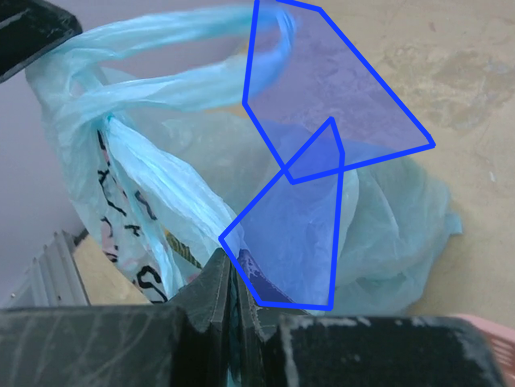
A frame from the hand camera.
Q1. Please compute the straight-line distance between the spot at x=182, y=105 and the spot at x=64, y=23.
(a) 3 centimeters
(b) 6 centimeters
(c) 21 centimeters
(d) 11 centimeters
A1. (d) 11 centimeters

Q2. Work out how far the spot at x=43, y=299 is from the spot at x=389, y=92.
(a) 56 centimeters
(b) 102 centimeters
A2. (a) 56 centimeters

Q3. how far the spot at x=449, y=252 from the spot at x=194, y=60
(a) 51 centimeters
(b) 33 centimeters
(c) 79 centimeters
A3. (a) 51 centimeters

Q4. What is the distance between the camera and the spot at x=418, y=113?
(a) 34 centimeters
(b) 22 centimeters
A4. (a) 34 centimeters

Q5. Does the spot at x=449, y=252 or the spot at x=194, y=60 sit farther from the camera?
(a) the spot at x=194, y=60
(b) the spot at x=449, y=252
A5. (a) the spot at x=194, y=60

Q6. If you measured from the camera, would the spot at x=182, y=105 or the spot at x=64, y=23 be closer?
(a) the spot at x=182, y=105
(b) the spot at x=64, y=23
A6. (a) the spot at x=182, y=105

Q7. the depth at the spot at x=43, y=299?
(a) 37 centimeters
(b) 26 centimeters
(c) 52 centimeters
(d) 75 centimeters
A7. (c) 52 centimeters

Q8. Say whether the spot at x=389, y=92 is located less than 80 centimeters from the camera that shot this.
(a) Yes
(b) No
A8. (a) Yes

